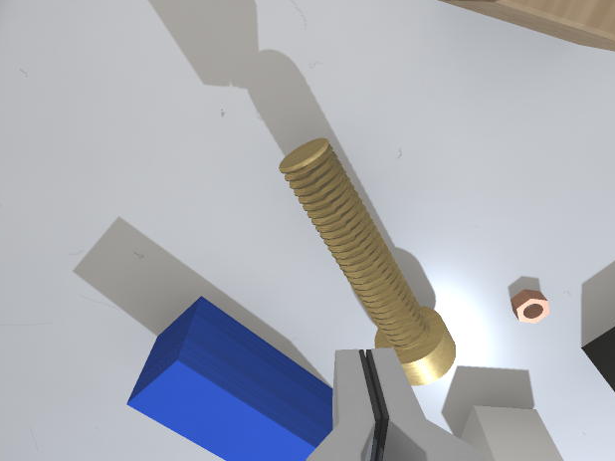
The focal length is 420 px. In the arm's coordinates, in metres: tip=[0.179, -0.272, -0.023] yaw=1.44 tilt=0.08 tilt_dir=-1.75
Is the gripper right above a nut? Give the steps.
Nut: pixel (531, 311)
Spot straight below the gripper: (346, 251)
Offset right in the picture ≈ 0.084 m
Offset up in the picture ≈ -0.027 m
Picture right, in the arm's axes = (cos(yaw), sin(yaw)) = (cos(1.44), sin(1.44)) = (0.130, 0.991)
Picture up, in the arm's axes = (-sin(yaw), cos(yaw)) = (-0.991, 0.130)
Move = offset right × picture right + offset up × picture up = 0.084 × (0.130, 0.991) + (-0.027) × (-0.991, 0.130) = (0.038, 0.080) m
Target = tip + move = (0.179, -0.272) + (0.038, 0.080) = (0.217, -0.192) m
Length of the move = √(0.038² + 0.080²) = 0.089 m
Lined up (within 0.02 m)? 0.089 ≥ 0.02, so no
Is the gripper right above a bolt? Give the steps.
Bolt: pixel (368, 263)
Spot straight below the gripper: (346, 251)
Offset right in the picture ≈ 0.007 m
Offset up in the picture ≈ 0.011 m (measured in the arm's xy plane; from this camera angle, the point appears below the landing spot)
Picture right, in the arm's axes = (cos(yaw), sin(yaw)) = (cos(1.44), sin(1.44)) = (0.130, 0.991)
Picture up, in the arm's axes = (-sin(yaw), cos(yaw)) = (-0.991, 0.130)
Move = offset right × picture right + offset up × picture up = 0.007 × (0.130, 0.991) + 0.011 × (-0.991, 0.130) = (-0.010, 0.008) m
Target = tip + move = (0.179, -0.272) + (-0.010, 0.008) = (0.169, -0.264) m
Length of the move = √((-0.010)² + 0.008²) = 0.013 m
Lined up (within 0.02 m)? 0.013 < 0.02, so yes
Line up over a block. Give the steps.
Block: pixel (232, 390)
Spot straight below the gripper: (346, 251)
Offset right in the picture ≈ -0.045 m
Offset up in the picture ≈ -0.043 m
Picture right, in the arm's axes = (cos(yaw), sin(yaw)) = (cos(1.44), sin(1.44)) = (0.130, 0.991)
Picture up, in the arm's axes = (-sin(yaw), cos(yaw)) = (-0.991, 0.130)
Move = offset right × picture right + offset up × picture up = -0.045 × (0.130, 0.991) + (-0.043) × (-0.991, 0.130) = (0.037, -0.050) m
Target = tip + move = (0.179, -0.272) + (0.037, -0.050) = (0.216, -0.322) m
Length of the move = √(0.037² + (-0.050)²) = 0.062 m
Lined up before the move (within 0.02 m)? 0.062 ≥ 0.02, so no
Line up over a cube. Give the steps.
Cube: pixel (510, 434)
Spot straight below the gripper: (346, 251)
Offset right in the picture ≈ 0.084 m
Offset up in the picture ≈ -0.093 m
Picture right, in the arm's axes = (cos(yaw), sin(yaw)) = (cos(1.44), sin(1.44)) = (0.130, 0.991)
Picture up, in the arm's axes = (-sin(yaw), cos(yaw)) = (-0.991, 0.130)
Move = offset right × picture right + offset up × picture up = 0.084 × (0.130, 0.991) + (-0.093) × (-0.991, 0.130) = (0.103, 0.071) m
Target = tip + move = (0.179, -0.272) + (0.103, 0.071) = (0.282, -0.201) m
Length of the move = √(0.103² + 0.071²) = 0.125 m
Lined up before the move (within 0.02 m)? 0.125 ≥ 0.02, so no
